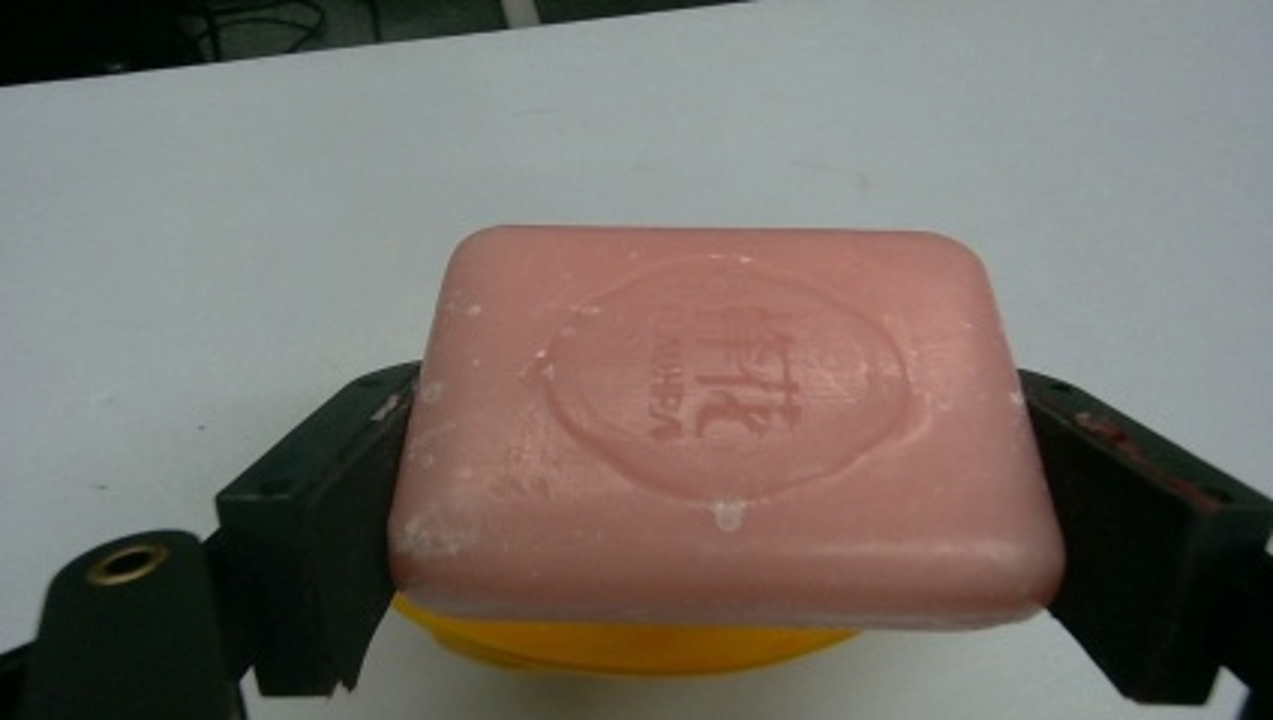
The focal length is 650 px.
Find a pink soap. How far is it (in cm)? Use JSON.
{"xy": [722, 442], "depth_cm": 7.2}
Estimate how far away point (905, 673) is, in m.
0.160
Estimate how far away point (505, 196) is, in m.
0.234
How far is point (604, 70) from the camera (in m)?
0.276
